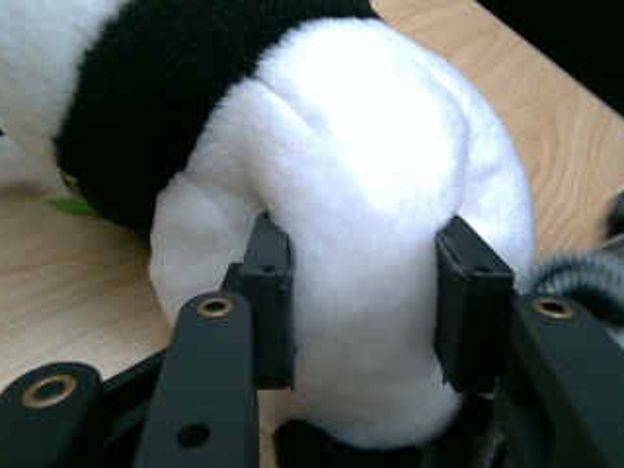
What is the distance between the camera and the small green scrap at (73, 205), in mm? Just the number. 178
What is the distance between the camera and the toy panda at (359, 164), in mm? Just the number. 93
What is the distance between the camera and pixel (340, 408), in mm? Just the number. 101
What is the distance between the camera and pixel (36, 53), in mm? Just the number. 106
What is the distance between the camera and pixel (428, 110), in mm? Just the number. 96
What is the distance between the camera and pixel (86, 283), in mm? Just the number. 163
